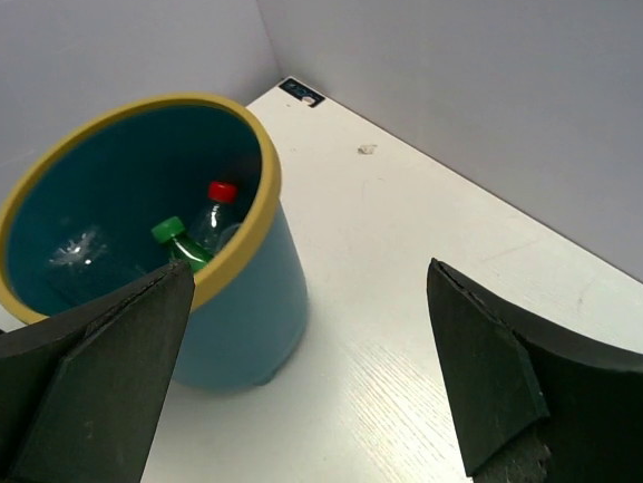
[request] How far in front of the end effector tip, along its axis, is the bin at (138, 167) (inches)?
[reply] ~10.3 inches.
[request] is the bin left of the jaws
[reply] Yep.
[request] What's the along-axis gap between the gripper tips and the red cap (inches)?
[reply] ~10.1 inches.
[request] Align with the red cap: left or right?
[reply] Left.
